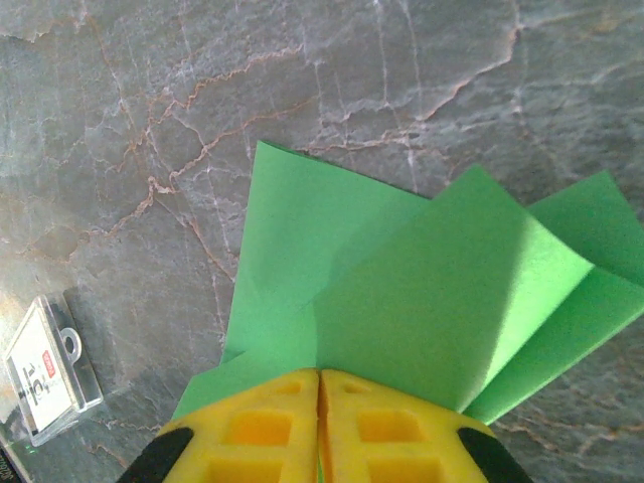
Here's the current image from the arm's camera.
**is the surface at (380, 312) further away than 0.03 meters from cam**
Yes

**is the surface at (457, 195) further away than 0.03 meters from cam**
Yes

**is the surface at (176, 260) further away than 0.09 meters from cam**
Yes

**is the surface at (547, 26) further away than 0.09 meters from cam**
No

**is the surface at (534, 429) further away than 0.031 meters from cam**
Yes

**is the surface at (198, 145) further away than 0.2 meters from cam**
No

